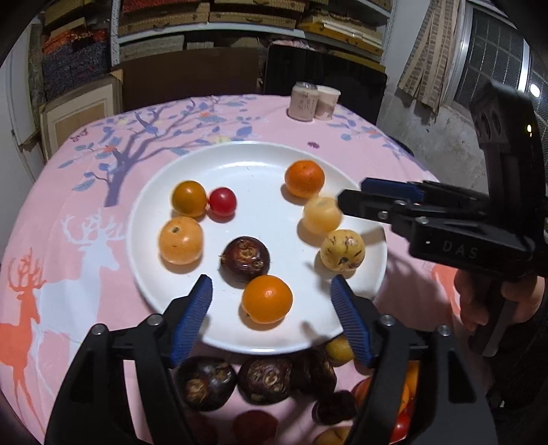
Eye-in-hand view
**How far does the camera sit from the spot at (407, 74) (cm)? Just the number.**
101.8

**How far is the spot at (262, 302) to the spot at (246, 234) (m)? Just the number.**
0.088

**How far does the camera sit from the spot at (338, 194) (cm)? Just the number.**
14.6

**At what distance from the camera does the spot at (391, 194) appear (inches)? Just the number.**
6.3

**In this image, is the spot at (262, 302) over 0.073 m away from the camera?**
Yes

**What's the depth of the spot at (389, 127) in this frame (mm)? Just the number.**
1449

